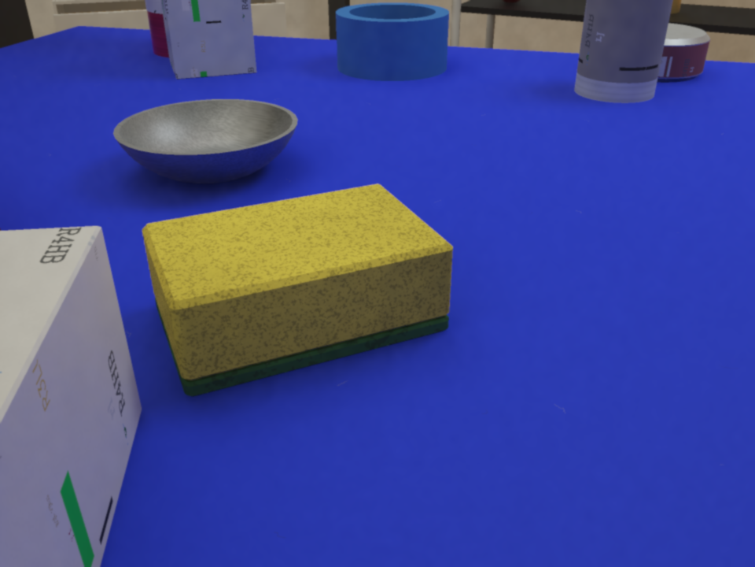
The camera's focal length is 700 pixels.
Along the camera's viewing axis, the bowl at x=207, y=135 is 17.6 inches out.
Between point x=122, y=110 and point x=569, y=365, the nearer to the camera turns out to be point x=569, y=365.
From where the picture was taken, the sponge at x=294, y=284 is about 9.1 inches away.
